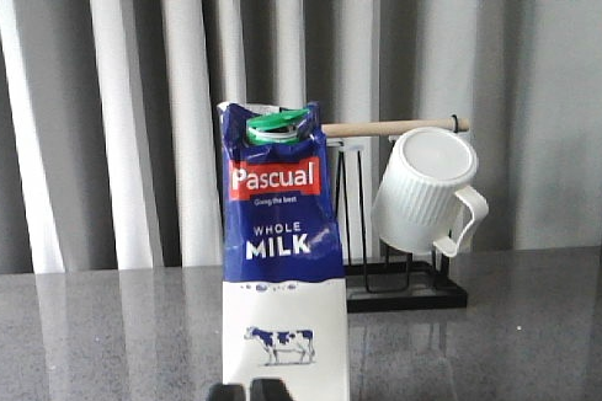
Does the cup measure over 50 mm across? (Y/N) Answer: Y
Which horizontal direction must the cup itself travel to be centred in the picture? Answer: left
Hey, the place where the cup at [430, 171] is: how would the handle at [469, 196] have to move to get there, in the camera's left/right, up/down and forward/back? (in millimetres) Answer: 34 mm to the left / 23 mm up / 5 mm forward
